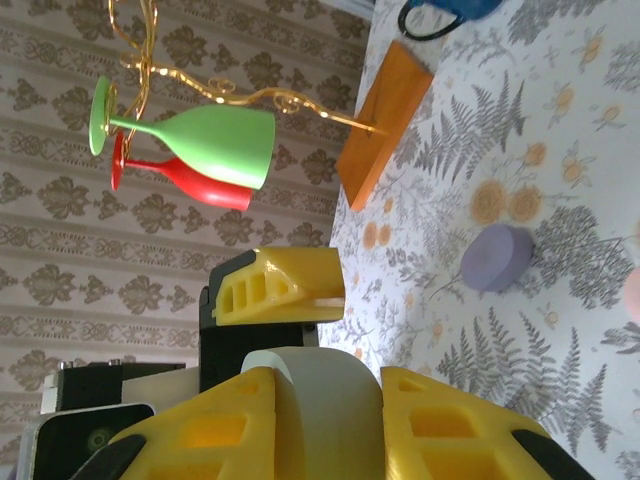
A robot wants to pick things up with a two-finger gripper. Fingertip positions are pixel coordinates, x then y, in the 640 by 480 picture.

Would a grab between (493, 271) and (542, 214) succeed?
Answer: No

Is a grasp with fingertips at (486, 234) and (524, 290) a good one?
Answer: Yes

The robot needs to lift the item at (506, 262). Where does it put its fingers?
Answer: [[502, 219], [540, 267]]

